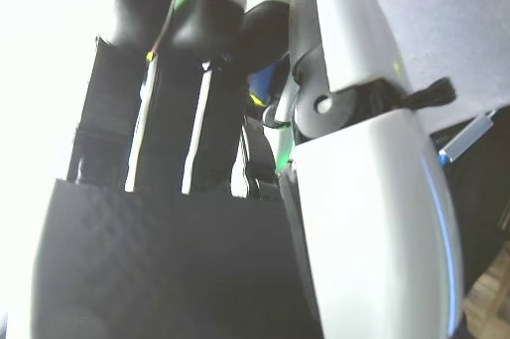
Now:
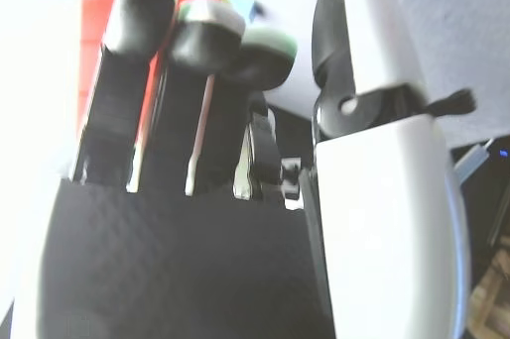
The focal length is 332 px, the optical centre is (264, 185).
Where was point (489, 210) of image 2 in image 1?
[501, 195]
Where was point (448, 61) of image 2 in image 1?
[445, 25]
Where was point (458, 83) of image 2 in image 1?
[457, 49]
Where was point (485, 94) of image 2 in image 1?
[482, 60]
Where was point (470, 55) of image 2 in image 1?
[465, 16]
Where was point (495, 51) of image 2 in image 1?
[487, 10]
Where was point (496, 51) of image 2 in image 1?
[488, 10]
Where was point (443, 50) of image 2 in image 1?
[438, 12]
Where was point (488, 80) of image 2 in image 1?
[484, 44]
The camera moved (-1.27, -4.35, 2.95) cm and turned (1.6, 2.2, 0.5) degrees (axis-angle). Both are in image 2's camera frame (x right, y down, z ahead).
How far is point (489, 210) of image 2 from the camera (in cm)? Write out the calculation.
Match in image 1: (501, 195)
Lens distortion: small
Without the rotation = (501, 195) rotated by (-1.6, -2.2, -0.5) degrees = (483, 202)
Disparity in y = 202 - 210 = -8 px, too small to triangulate
Depth by eye ≈ 168.8 cm
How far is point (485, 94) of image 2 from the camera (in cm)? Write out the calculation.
Match in image 1: (482, 60)
Lens distortion: too large to triangulate
Depth by eye ≈ 44.9 cm
